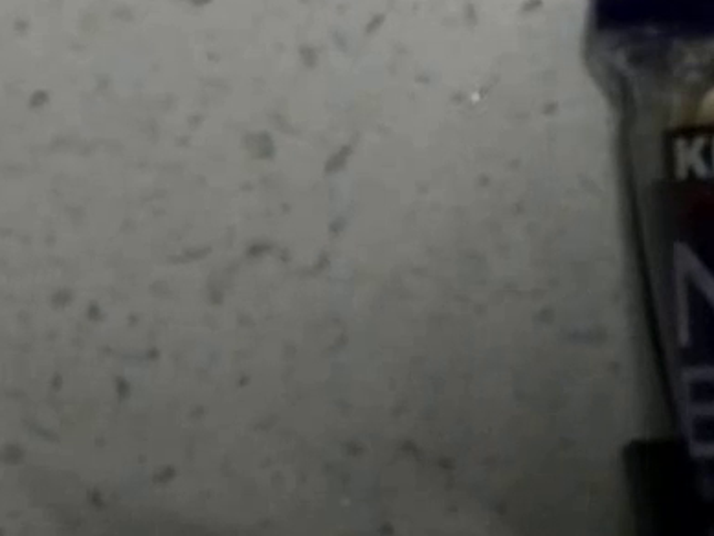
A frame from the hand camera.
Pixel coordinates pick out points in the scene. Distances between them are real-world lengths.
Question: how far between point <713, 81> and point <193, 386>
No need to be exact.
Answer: ~3 inches.

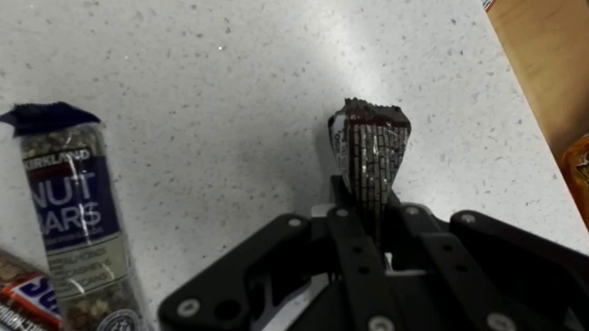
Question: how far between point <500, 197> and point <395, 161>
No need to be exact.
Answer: ~4 inches.

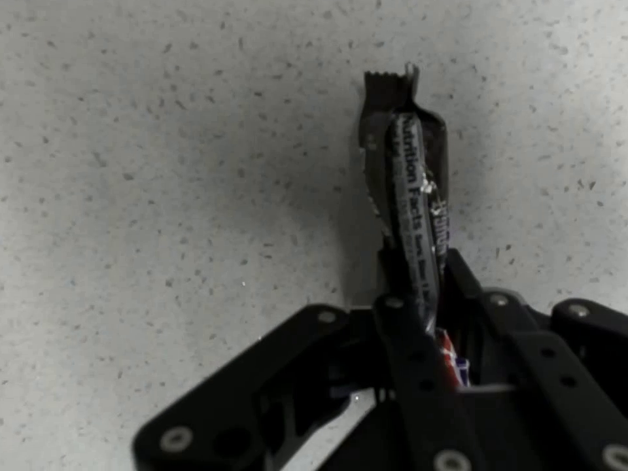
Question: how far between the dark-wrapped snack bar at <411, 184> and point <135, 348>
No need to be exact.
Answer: ~6 inches.

